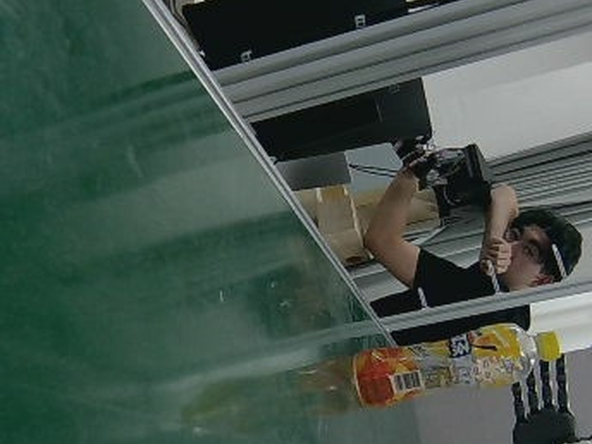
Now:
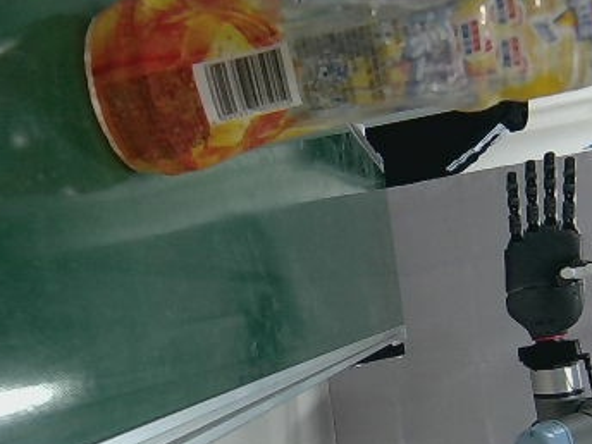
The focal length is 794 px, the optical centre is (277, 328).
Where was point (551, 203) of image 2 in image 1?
[548, 391]
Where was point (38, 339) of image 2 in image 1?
[270, 426]
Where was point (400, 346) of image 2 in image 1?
out of view
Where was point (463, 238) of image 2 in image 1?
[478, 423]
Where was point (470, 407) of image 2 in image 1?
out of view
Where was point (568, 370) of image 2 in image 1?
out of view
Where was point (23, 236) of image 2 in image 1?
[264, 378]
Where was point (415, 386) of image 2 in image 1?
out of view
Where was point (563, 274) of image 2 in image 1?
out of view
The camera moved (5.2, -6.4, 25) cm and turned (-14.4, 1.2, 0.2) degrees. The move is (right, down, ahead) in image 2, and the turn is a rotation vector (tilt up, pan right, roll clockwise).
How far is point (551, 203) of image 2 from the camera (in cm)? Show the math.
Match in image 1: (548, 391)
Lens distortion: small
Without the rotation = (548, 391) rotated by (14.4, -1.2, -0.2) degrees = (532, 189)
Disparity in x = 532 - 551 = -19 px
Pixels from centre = 532 - 277 = 255 px
Depth = (focal length * move right - pixels from centre * move ahead) / disparity = (794 * 5.2 - 255 * 25) / (-19) = (4128.8 - 6375) / (-19) = -2246.2 / (-19) = 118.2 cm
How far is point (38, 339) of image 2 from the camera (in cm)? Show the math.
Match in image 1: (270, 426)
Lens distortion: small
Without the rotation = (270, 426) rotated by (14.4, -1.2, -0.2) degrees = (253, 225)
Disparity in x = 253 - 38 = 215 px
Pixels from centre = 253 - 277 = -24 px
Depth = (focal length * move right - pixels from centre * move ahead) / disparity = (794 * 5.2 - (-24) * 25) / 215 = (4128.8 - (-600)) / 215 = 4728.8 / 215 = 22.0 cm
